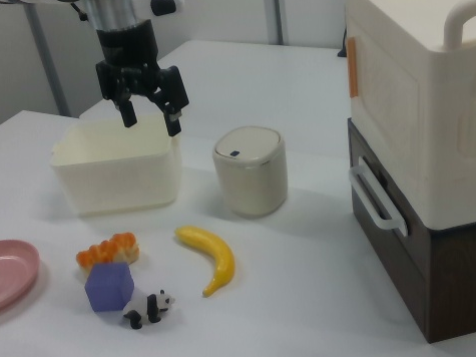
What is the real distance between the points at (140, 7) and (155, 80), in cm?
11.1
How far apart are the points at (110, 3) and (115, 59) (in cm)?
7.9
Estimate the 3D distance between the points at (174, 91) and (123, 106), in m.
0.121
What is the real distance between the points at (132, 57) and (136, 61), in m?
0.008
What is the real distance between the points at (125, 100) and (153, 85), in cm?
8.7
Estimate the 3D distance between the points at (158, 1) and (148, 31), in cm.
4.8
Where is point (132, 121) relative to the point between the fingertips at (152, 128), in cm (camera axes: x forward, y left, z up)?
2.3, 3.5, 1.3
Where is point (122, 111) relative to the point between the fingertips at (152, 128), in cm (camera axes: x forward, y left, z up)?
0.2, 4.6, 2.6
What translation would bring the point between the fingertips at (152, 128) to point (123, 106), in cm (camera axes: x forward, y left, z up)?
0.2, 4.4, 3.4
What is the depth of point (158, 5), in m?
0.801
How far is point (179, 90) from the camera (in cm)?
85.0
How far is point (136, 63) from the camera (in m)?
0.828
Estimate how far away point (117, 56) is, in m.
0.822
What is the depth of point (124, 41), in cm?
81.0
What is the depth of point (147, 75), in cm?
84.5
